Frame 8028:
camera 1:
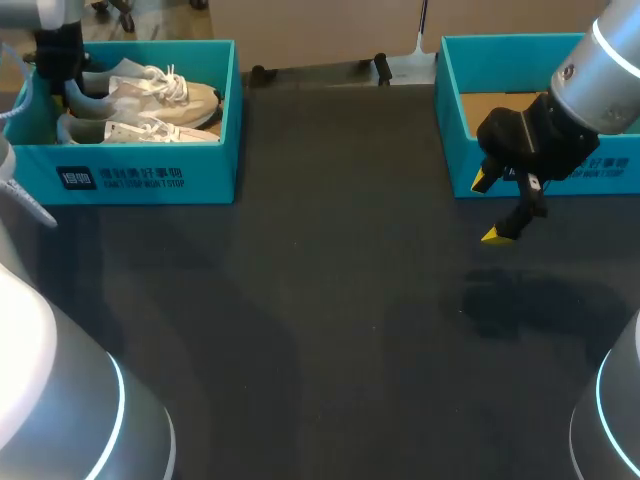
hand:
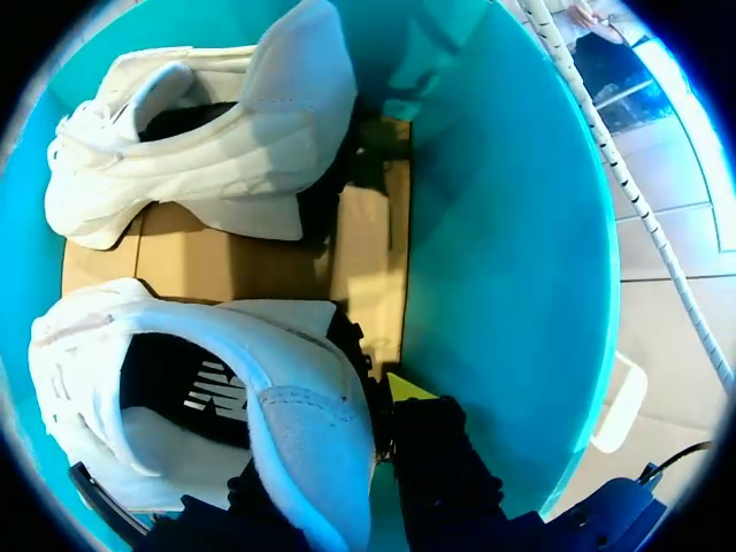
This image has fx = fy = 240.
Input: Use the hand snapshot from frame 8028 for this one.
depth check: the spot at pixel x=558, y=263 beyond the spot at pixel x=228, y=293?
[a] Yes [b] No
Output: [b] No
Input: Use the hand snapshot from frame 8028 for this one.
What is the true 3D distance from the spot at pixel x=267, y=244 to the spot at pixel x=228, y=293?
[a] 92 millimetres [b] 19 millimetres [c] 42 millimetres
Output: [c] 42 millimetres
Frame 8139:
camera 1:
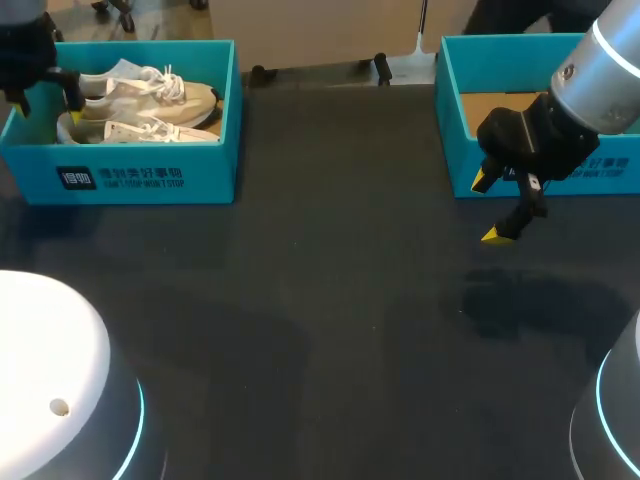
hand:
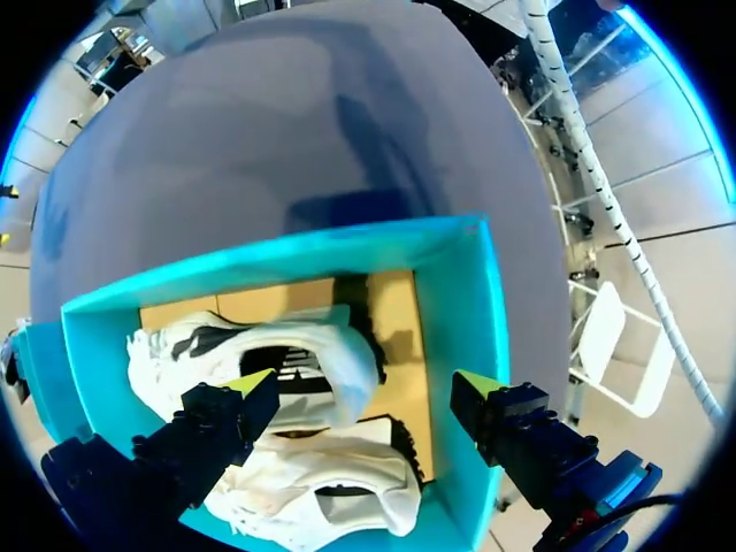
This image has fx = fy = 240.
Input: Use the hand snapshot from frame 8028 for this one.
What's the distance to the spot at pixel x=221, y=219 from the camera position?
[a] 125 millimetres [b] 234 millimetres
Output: [a] 125 millimetres
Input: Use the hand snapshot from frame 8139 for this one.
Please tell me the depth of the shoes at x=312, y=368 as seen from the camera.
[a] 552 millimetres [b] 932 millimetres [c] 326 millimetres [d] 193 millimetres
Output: [d] 193 millimetres
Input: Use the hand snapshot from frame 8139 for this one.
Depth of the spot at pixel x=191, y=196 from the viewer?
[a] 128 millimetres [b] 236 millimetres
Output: [b] 236 millimetres
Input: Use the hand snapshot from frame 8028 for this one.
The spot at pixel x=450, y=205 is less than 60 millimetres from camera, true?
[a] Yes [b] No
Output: [b] No
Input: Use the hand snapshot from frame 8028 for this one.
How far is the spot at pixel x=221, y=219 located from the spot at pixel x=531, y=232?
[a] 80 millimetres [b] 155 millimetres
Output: [b] 155 millimetres
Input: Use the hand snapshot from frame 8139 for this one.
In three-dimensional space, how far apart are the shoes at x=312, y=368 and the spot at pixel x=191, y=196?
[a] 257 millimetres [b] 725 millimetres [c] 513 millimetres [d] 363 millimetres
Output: [a] 257 millimetres
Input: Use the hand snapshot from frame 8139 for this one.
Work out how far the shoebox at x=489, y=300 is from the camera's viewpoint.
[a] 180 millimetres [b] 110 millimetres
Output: [b] 110 millimetres
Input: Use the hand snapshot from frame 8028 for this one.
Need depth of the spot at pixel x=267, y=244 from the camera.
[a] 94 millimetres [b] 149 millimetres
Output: [b] 149 millimetres
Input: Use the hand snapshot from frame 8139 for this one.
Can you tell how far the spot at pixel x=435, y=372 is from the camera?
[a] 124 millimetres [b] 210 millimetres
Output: [b] 210 millimetres
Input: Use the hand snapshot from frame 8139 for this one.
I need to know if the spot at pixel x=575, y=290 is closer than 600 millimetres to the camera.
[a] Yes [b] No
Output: [b] No
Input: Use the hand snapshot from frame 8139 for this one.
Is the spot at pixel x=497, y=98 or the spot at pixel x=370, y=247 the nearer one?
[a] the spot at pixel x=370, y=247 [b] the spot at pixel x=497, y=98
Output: [a] the spot at pixel x=370, y=247
